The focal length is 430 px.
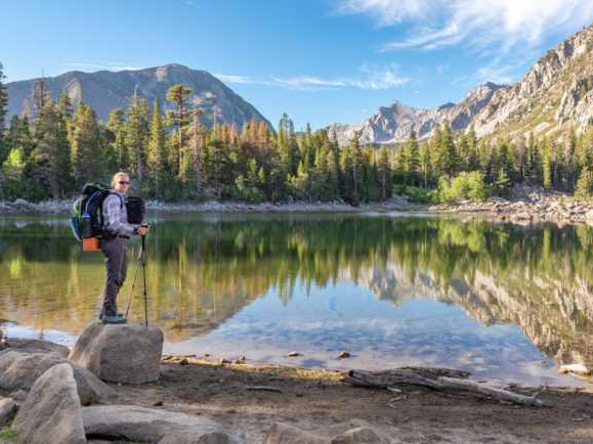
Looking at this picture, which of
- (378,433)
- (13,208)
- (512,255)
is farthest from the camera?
(13,208)

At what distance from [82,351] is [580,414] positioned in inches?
269

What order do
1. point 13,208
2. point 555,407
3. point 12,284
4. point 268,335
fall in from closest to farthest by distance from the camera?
point 555,407, point 268,335, point 12,284, point 13,208

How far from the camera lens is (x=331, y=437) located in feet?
11.9

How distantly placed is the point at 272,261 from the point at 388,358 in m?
12.8

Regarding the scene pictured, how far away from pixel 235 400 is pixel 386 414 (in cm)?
192

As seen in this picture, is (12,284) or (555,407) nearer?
(555,407)

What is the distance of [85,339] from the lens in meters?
6.46

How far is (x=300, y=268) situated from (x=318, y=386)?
12726 mm

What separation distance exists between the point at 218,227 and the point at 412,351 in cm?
3594

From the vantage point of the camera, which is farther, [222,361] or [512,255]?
[512,255]

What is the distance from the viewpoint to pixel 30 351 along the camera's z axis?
710 centimetres

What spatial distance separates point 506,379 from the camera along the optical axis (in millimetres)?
7533

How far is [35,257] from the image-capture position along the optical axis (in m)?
20.2

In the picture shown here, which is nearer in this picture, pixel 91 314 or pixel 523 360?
pixel 523 360

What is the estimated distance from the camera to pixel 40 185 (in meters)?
71.7

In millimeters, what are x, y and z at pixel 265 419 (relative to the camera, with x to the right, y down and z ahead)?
(-352, 2263, 4894)

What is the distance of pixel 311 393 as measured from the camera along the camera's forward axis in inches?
238

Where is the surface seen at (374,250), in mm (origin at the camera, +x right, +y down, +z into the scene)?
(4721, 1719, 26250)

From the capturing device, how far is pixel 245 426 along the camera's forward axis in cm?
468

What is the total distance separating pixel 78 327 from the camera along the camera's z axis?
31.7 feet

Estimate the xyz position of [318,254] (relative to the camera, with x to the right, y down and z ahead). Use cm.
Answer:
(120, 182, 2414)

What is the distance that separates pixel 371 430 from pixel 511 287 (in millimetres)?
14174
